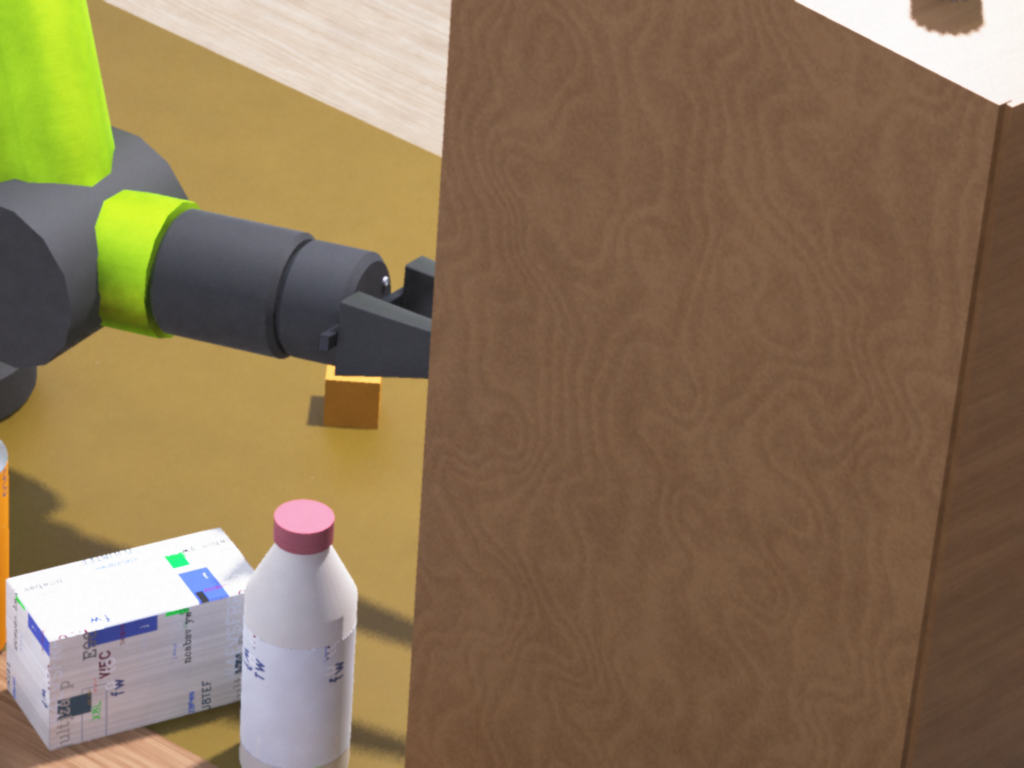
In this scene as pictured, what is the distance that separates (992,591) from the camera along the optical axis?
1.58 metres

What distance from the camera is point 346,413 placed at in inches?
87.68

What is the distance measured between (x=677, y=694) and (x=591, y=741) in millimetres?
76

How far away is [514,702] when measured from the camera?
178.9 centimetres

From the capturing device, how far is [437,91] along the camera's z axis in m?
4.38

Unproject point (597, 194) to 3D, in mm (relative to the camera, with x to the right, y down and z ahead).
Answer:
(37, -81, 1621)

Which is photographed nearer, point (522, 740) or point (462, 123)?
point (462, 123)

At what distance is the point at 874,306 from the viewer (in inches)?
59.61

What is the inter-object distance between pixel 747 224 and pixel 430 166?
967 millimetres

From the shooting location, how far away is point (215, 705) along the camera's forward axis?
6.531ft

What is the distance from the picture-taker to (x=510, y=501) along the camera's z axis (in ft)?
5.71

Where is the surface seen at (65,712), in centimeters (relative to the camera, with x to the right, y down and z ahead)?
(-23.0, 16.9, 194.3)

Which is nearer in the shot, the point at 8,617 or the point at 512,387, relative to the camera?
the point at 512,387

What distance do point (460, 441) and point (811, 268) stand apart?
0.27 metres

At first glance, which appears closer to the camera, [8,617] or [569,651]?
[569,651]

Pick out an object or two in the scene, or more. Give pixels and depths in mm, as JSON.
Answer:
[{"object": "bottle", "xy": [298, 647], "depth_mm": 1889}, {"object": "box", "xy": [127, 638], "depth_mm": 1938}]

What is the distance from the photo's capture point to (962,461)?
1.51m

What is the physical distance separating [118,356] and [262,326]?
12.66 inches
